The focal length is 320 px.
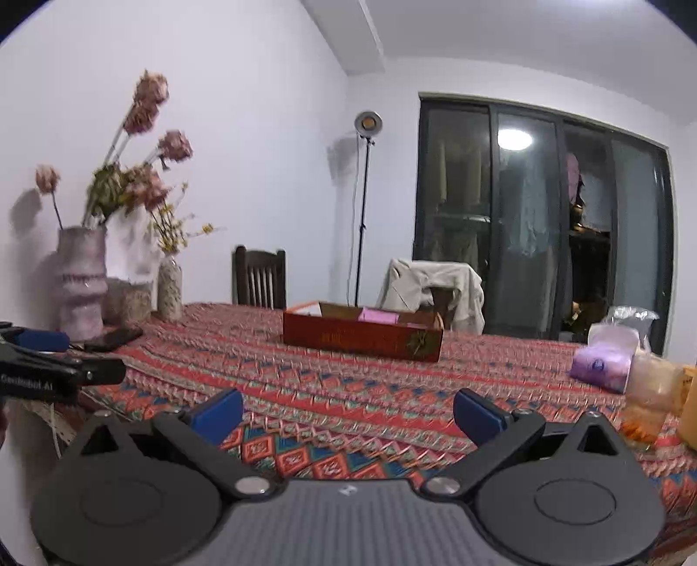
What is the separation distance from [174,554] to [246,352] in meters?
0.56

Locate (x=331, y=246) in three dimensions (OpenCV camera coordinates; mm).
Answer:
(-133, -486, 2289)

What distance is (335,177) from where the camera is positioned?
85.93 inches

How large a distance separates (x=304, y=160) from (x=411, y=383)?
5.266 ft

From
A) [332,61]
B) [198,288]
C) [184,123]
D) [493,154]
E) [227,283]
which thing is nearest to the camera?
[184,123]

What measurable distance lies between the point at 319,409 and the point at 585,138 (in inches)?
112.12

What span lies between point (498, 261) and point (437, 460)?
2.19 meters

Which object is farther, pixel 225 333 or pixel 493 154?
pixel 493 154

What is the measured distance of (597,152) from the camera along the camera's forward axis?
5.911 feet

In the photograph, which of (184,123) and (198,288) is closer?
(184,123)

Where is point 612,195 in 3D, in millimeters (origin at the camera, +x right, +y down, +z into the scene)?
(2041, -922, 1761)

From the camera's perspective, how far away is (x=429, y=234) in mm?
2271

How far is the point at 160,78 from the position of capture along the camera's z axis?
1.288 ft

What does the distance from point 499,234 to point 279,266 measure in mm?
1583

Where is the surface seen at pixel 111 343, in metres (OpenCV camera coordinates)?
(-0.443, 0.054, 0.481)

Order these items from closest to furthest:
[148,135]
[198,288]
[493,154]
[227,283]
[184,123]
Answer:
[148,135] < [184,123] < [198,288] < [227,283] < [493,154]

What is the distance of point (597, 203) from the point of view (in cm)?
226.9

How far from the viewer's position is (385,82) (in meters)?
2.04

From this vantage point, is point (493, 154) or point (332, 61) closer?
point (332, 61)

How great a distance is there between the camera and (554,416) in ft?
1.16

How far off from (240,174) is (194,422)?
1297mm

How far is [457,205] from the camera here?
2187mm

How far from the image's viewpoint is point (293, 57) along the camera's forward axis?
4.376 feet
